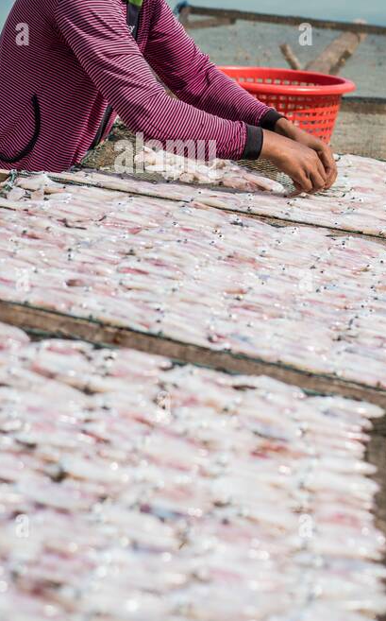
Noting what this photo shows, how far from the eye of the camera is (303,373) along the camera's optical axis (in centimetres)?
243

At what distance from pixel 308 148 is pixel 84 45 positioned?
2.90 ft

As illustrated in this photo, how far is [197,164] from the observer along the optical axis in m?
4.00

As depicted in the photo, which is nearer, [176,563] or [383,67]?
[176,563]

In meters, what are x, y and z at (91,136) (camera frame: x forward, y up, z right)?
(4.02, 0.66, -0.39)

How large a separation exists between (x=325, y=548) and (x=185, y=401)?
0.47m

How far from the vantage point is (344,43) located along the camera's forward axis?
27.3 ft

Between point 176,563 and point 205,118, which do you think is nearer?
point 176,563

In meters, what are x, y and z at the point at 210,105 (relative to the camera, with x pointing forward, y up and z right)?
(4.14, 0.80, 0.07)

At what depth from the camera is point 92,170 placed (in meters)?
3.85

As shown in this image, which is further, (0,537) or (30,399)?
(30,399)

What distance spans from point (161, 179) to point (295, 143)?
1.63ft

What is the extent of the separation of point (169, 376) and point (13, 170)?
4.96ft

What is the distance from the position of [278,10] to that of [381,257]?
1703 centimetres

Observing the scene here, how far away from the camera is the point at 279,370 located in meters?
2.44

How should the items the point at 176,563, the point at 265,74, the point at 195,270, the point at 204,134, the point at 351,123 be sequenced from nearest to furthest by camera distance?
the point at 176,563 < the point at 195,270 < the point at 204,134 < the point at 265,74 < the point at 351,123

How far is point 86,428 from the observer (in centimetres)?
219

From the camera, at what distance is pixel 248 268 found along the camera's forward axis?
120 inches

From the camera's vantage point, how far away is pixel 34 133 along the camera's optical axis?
12.9ft

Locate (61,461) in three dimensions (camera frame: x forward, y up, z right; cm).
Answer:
(209, -29, -25)

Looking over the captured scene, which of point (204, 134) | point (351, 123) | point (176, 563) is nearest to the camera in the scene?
point (176, 563)

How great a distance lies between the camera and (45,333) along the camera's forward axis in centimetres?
248

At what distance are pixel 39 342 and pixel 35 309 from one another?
0.13m
